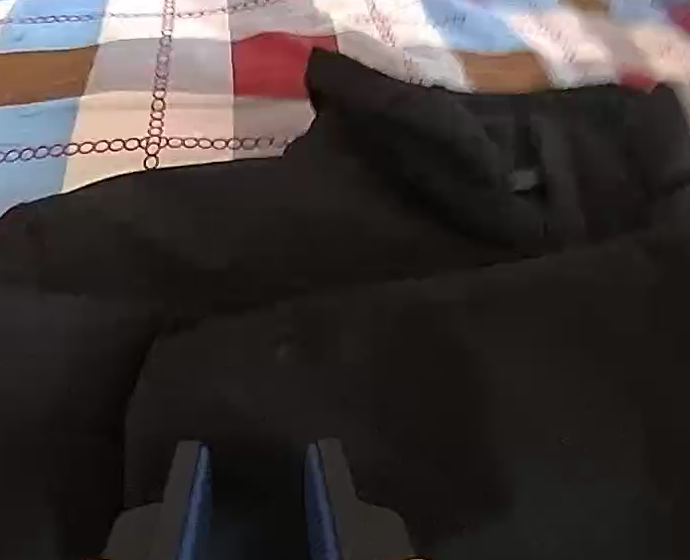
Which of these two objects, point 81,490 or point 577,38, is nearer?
point 81,490

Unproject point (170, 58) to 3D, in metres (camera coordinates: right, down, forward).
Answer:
(-0.104, -0.138, 0.345)

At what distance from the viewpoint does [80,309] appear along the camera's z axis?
15.1cm

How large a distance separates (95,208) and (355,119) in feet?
0.358

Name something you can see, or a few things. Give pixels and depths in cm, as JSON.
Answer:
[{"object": "large black jacket", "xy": [460, 373], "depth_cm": 14.2}, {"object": "checked blanket", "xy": [23, 135], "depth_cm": 28.4}]

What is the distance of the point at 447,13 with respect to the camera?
17.35 inches

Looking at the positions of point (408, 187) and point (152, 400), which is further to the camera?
point (408, 187)

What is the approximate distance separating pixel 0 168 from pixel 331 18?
0.815ft

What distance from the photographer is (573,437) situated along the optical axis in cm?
13.3

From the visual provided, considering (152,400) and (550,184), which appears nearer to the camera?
(152,400)

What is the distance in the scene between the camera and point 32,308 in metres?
0.147

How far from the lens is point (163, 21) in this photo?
0.371 metres

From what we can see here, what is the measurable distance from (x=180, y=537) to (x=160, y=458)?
0.155ft

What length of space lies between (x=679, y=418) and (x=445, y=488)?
0.065 meters

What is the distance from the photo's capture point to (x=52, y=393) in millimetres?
132

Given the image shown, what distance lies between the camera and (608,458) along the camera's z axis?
0.427 feet

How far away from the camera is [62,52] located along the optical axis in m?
0.333

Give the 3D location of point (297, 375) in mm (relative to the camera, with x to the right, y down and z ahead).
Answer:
(-11, 22, 141)
